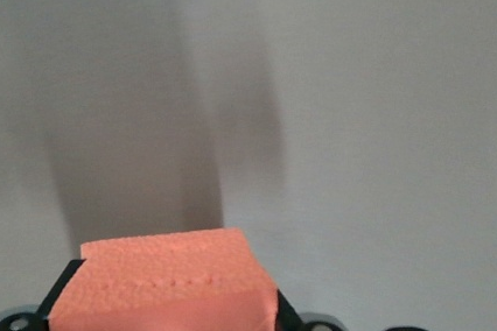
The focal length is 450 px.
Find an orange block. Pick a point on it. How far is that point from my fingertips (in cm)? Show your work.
Where the fingertips would meet: pixel (168, 303), depth ≈ 16.4 cm
Orange block: pixel (163, 321), depth ≈ 11.5 cm
Ahead = object depth - fingertip depth = 11.5 - 16.4 = -4.9 cm
Right of the fingertips ≈ 0.2 cm
Down from the fingertips ≈ -1.4 cm
Straight-line distance = √(ahead² + right² + down²) = √((-4.9)² + 0.2² + (-1.4)²) = 5.1 cm
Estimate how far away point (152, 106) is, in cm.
19.0
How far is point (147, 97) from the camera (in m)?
0.190
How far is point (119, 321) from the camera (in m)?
0.113
